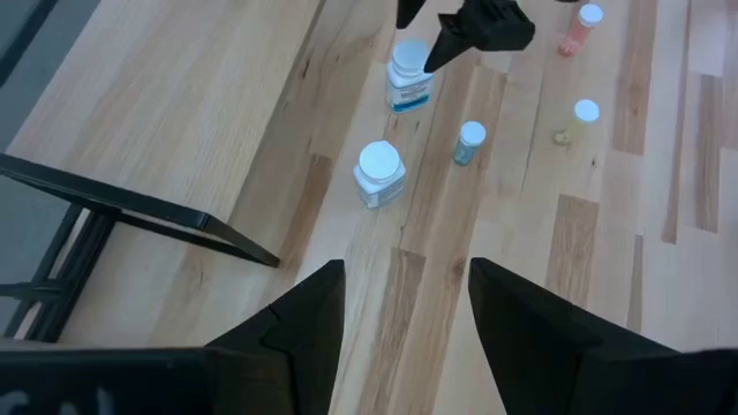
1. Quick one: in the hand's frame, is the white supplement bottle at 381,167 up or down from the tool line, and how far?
down: 2.8 centimetres
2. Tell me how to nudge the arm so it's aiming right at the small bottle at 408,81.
right: 2.8 centimetres, up: 5.0 centimetres
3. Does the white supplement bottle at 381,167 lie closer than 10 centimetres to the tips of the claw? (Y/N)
N
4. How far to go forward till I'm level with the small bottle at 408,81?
roughly 33.7 centimetres
